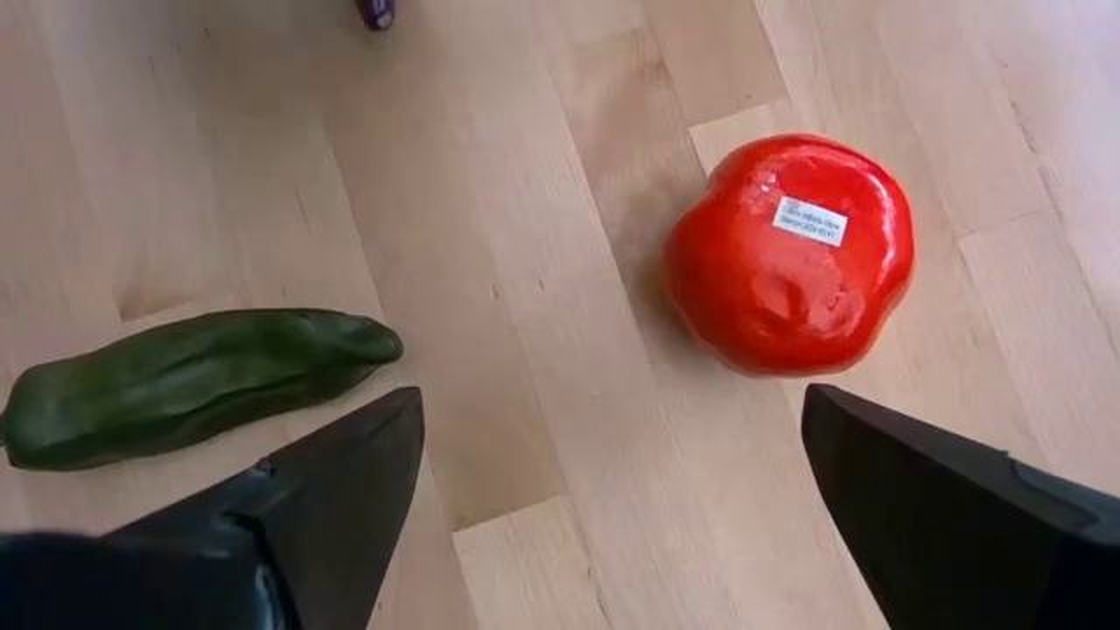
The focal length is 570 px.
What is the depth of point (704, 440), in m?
0.22
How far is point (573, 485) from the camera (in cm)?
21.6
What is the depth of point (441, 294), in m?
0.22
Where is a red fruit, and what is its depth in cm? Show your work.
Location: (791, 245)
Endpoints: (723, 360), (860, 155)
Apparent size = sqrt((860 - 723)^2 + (360 - 155)^2) = 247 px
Actual size: about 7.8 cm
Distance from the camera = focal length * actual size / apparent size = 570 * 7.8 / 247 = 18.0 cm
